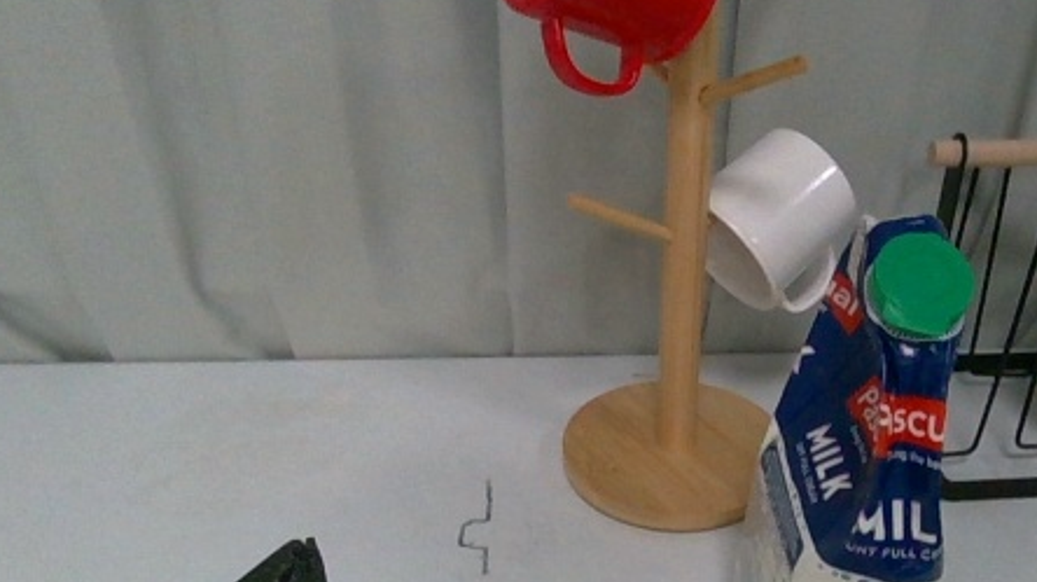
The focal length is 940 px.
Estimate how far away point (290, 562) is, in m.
0.092
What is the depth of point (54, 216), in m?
0.531
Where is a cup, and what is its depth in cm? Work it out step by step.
Position in the image: (783, 211)
Edge pixels: (739, 298), (813, 142)
Span in the image = √((813 − 739)² + (298 − 142)²) = 173 px
True span ≈ 8.7 cm
Depth = focal length × true span / span in the image = 940 × 8.7 / 173 = 47.3 cm
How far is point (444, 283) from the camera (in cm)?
57.1
